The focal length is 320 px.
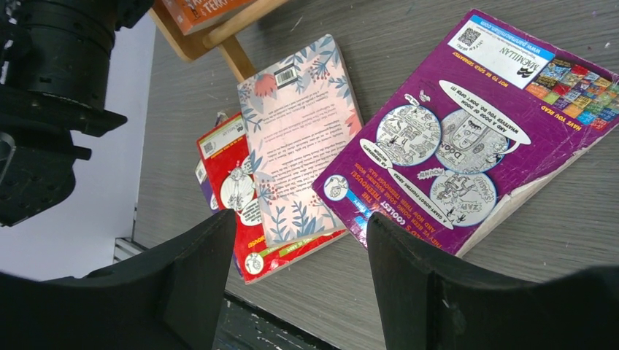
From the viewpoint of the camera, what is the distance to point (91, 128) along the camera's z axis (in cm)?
23.1

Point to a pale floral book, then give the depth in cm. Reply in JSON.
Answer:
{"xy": [298, 138], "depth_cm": 32.8}

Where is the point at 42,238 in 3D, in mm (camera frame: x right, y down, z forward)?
(-529, 119, 627)

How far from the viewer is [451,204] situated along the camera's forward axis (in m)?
0.234

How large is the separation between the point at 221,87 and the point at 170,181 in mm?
212

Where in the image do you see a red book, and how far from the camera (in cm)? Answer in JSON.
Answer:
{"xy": [233, 189], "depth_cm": 37.4}

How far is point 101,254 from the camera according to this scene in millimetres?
714

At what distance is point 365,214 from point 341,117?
0.104m

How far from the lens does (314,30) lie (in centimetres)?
38.4

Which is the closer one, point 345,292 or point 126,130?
point 345,292

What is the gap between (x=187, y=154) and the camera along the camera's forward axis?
55.9cm

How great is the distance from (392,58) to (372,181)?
0.137m

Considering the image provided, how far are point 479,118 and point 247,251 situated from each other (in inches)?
10.18

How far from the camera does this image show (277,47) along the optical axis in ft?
1.390

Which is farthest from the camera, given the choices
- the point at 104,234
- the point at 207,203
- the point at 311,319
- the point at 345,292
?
the point at 104,234

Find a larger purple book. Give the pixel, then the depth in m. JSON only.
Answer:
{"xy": [467, 138], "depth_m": 0.234}

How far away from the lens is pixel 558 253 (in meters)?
0.222

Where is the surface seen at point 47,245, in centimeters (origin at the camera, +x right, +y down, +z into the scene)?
(-52.6, 13.5, 63.4)

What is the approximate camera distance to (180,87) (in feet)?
1.936
